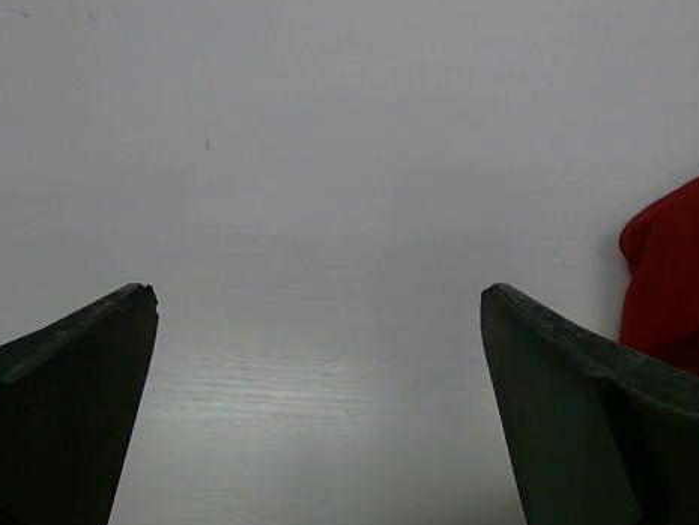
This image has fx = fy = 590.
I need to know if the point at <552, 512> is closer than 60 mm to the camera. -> Nope.
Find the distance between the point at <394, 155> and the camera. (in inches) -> 14.8 in.
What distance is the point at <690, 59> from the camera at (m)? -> 0.392 m.
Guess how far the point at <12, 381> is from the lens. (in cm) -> 8.7 cm.
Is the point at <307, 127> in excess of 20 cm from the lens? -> Yep.
